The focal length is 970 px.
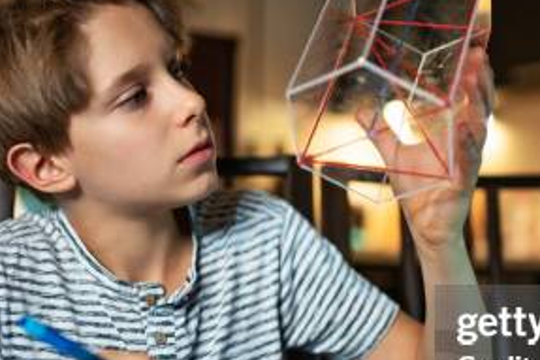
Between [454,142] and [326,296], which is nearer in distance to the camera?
[454,142]

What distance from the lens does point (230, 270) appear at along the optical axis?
41.9 inches

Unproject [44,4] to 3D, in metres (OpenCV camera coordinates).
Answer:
(-0.23, -0.17, 1.00)

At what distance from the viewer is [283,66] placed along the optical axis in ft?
16.3

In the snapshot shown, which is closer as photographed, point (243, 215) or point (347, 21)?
point (347, 21)

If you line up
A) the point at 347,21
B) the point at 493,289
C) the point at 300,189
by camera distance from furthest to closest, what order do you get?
the point at 300,189 > the point at 493,289 > the point at 347,21

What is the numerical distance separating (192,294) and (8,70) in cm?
29

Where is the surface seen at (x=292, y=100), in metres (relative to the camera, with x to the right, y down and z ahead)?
(0.02, -0.06, 0.73)

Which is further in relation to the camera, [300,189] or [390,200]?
[300,189]

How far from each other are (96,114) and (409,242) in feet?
1.40

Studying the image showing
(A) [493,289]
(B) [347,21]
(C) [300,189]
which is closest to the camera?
(B) [347,21]

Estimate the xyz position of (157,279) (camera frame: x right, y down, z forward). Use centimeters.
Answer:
(-12, 11, 105)

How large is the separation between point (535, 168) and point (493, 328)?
3.22 m

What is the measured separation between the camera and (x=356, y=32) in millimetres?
673

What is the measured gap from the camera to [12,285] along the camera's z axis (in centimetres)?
95

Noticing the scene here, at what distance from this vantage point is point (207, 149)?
962 millimetres

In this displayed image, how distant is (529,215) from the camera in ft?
12.5

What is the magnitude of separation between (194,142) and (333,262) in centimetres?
25

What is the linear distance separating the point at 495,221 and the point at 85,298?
574 mm

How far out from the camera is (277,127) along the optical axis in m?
4.87

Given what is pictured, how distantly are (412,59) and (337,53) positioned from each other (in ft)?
0.17

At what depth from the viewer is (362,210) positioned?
4.37 m

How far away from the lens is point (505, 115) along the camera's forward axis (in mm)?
4252
